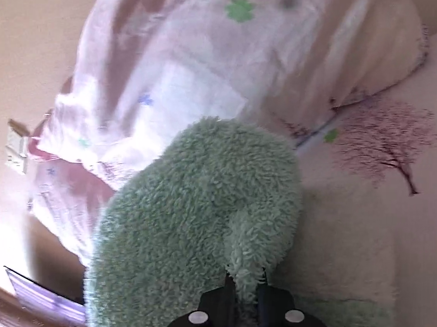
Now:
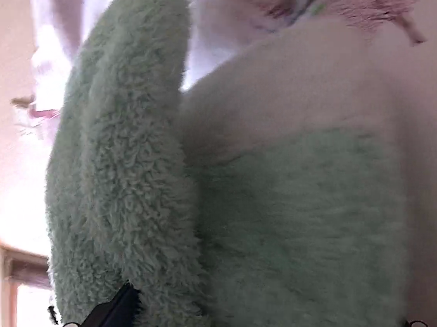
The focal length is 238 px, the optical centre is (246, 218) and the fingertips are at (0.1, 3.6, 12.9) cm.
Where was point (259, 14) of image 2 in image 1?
[287, 133]
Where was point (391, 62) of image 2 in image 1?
[390, 210]
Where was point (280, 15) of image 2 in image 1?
[300, 135]
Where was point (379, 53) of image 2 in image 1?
[381, 200]
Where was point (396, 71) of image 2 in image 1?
[393, 220]
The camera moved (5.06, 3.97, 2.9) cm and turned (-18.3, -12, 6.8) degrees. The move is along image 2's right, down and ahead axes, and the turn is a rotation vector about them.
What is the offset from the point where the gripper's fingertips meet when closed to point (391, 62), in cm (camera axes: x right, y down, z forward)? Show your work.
In image 1: (390, 210)
Lens distortion: too large to triangulate
Depth ≈ 11.3 cm
Right of the camera ≈ 9.8 cm
Down from the camera ≈ -10.6 cm
From the fingertips = (right, down, depth) - fingertips = (9.8, -10.6, 11.3) - (0.1, 3.6, 12.9) = (9.7, -14.2, -1.6) cm
If I closed now, would that point be between the fingertips? no
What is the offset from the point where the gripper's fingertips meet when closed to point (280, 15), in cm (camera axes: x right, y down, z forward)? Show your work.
In image 1: (300, 135)
Lens distortion: too large to triangulate
Depth ≈ 17.5 cm
Right of the camera ≈ 3.5 cm
Down from the camera ≈ -20.8 cm
From the fingertips = (right, down, depth) - fingertips = (3.5, -20.8, 17.5) - (0.1, 3.6, 12.9) = (3.4, -24.4, 4.6) cm
If I closed now, would that point be between the fingertips? no
